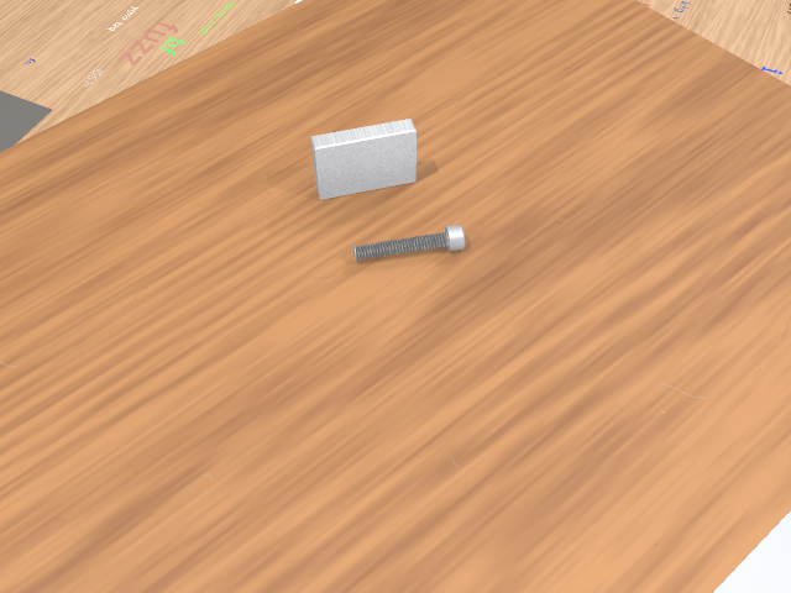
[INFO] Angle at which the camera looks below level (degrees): 51°
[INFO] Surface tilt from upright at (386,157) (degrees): 0°
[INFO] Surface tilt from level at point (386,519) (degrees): 0°
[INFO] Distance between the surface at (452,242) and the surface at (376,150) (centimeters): 6 centimeters
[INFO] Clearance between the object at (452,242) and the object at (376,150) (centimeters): 4 centimeters
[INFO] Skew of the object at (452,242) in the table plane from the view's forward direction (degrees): 80°
